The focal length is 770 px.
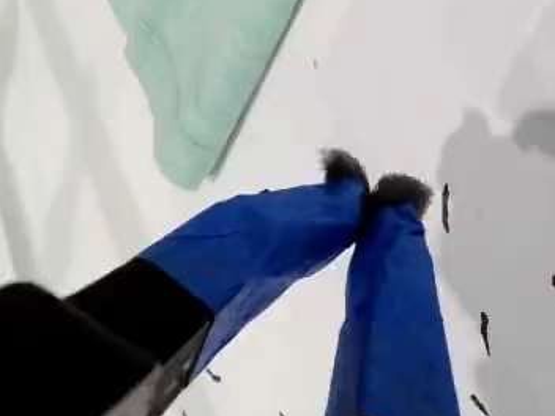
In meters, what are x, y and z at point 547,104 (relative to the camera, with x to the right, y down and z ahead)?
(0.052, -0.020, 0.146)

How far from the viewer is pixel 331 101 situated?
0.660ft

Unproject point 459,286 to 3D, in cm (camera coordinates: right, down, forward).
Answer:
(4.2, 1.8, 17.3)

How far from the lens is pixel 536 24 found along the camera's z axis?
5.74 inches

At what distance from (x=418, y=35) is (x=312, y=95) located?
0.139 feet

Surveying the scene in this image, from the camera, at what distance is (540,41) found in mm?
146

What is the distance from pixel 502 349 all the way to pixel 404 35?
74mm

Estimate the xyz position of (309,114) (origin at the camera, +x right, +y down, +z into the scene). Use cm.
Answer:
(0.9, -2.5, 21.0)

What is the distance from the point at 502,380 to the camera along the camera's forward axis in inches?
6.54

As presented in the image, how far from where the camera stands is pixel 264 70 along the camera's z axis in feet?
0.736

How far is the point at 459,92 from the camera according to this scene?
0.539 ft

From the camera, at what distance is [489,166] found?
161 mm

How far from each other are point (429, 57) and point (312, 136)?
0.159 feet

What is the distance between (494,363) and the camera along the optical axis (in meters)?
0.167

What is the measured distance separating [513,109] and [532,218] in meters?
0.022

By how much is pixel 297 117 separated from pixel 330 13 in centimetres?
3.1

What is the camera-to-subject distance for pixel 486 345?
168mm

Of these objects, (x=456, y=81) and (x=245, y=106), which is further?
(x=245, y=106)

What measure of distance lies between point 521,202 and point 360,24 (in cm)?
6.1
